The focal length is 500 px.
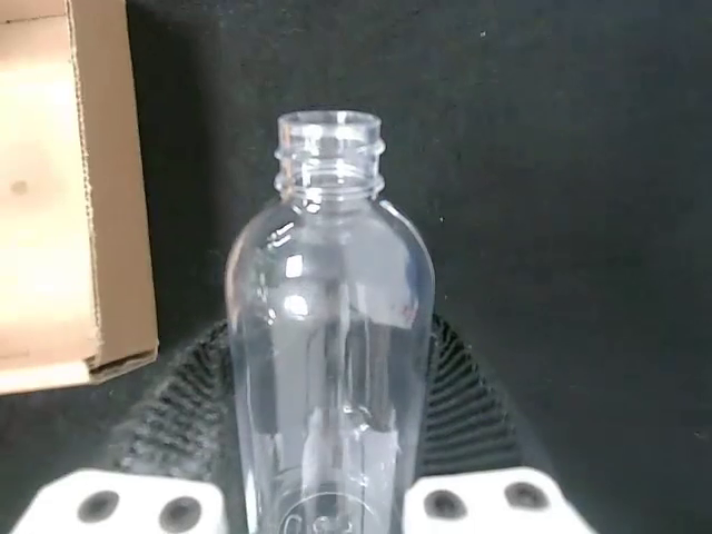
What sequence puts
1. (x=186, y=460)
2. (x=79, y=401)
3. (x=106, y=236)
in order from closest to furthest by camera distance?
(x=186, y=460) → (x=106, y=236) → (x=79, y=401)

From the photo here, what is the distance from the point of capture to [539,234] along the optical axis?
0.656 ft

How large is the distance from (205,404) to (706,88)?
0.718 ft

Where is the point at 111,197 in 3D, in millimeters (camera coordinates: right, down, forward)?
(-81, -22, 174)

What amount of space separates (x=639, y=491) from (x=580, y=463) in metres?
0.024

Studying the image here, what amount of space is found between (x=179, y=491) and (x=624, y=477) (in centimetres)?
17.5

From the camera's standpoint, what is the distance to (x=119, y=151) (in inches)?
7.22

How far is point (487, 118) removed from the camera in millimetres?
203

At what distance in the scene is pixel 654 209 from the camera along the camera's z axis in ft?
0.650

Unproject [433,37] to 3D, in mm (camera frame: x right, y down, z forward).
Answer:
(34, -92, 206)

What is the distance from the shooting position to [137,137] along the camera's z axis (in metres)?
0.202

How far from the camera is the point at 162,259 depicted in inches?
8.14

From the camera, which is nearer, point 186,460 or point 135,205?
point 186,460

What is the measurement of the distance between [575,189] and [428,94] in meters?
0.070

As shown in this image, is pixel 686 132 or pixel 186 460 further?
pixel 686 132

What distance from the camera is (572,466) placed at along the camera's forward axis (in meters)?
0.194

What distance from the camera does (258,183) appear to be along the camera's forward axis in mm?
206
